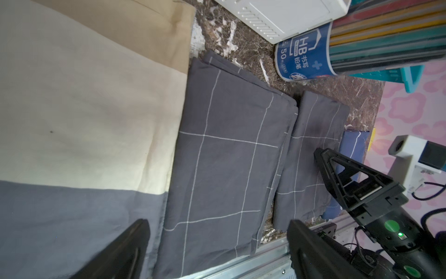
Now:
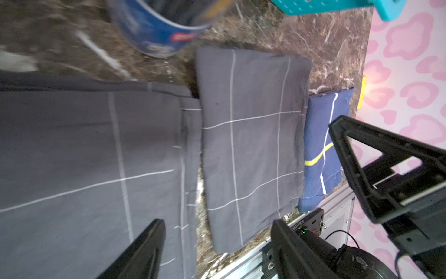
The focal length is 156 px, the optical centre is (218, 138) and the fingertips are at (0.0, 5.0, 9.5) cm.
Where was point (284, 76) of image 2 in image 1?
[334, 114]
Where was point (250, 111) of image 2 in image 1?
[313, 132]
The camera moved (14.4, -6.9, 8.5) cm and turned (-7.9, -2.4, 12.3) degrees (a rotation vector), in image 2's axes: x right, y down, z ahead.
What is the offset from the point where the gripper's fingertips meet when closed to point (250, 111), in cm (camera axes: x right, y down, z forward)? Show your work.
In image 1: (313, 132)
Lens distortion: small
Without the rotation = (313, 132) rotated by (7.9, 2.4, -12.3) degrees = (319, 88)
Disparity in x = 319 − 250 = 69 px
Pixels from centre = 319 − 218 = 101 px
Depth = (focal length × move right − pixels from centre × move ahead) / disparity = (156 × 14.4 − 101 × 8.5) / 69 = (2246.4 − 858.5) / 69 = 1387.9 / 69 = 20.1 cm
Right of the camera ≈ 4.1 cm
Down from the camera ≈ -3.3 cm
From the fingertips = (right, down, depth) − fingertips = (4.1, -3.3, 20.1) − (0.0, 5.0, 9.5) = (4.1, -8.3, 10.6) cm
Is that point where the fingertips would close? no
